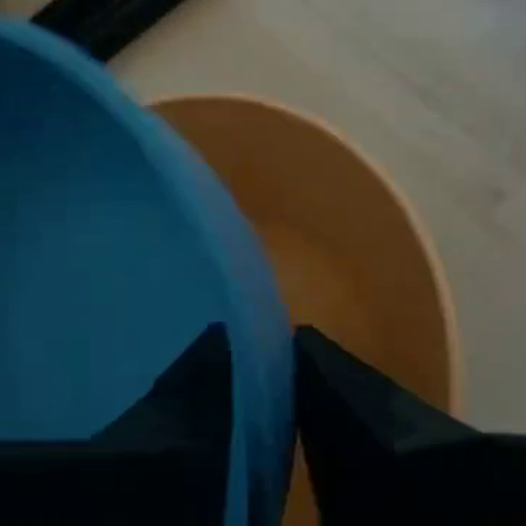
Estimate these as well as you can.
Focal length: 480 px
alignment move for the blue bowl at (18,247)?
Left by 2.8 in, up by 0.4 in.
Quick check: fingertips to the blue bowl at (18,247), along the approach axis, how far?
Roughly 1.7 in.
